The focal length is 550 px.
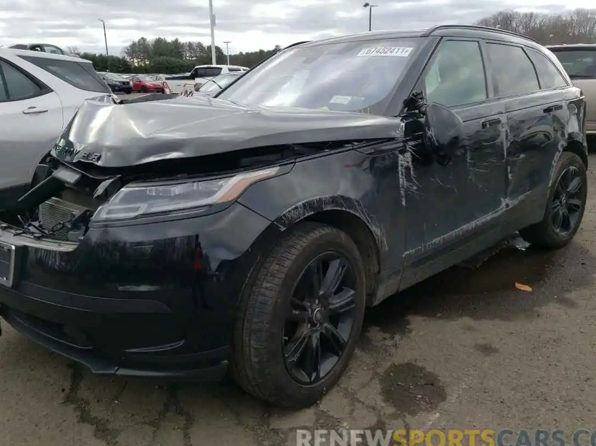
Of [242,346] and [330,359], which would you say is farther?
[330,359]

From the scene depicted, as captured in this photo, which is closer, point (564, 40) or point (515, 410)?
point (515, 410)

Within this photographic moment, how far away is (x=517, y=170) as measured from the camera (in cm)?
362

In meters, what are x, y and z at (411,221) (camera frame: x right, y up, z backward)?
(0.58, 0.01, -2.81)

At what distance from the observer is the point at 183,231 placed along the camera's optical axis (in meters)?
2.00

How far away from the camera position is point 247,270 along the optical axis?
2.10 m

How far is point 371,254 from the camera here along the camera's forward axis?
2.69 meters

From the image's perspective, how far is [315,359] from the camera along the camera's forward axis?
246 centimetres

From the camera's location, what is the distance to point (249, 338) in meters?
2.15

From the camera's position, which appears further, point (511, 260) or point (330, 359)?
point (511, 260)

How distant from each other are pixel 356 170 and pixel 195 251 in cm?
88

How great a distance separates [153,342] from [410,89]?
1.82 m

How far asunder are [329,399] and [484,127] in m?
1.84

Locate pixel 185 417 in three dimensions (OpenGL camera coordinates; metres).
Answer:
(-0.49, -0.85, -2.44)

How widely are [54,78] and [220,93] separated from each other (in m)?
2.38

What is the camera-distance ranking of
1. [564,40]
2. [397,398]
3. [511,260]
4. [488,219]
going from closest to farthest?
[397,398] < [488,219] < [511,260] < [564,40]

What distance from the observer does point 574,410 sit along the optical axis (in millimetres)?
2438

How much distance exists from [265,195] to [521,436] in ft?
4.76

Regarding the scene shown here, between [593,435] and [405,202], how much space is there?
4.22ft

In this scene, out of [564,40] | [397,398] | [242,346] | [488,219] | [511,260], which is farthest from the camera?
[564,40]

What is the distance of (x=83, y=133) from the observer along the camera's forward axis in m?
2.53

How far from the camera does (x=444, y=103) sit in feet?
10.3

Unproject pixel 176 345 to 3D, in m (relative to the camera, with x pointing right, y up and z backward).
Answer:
(-0.45, -0.46, -2.08)
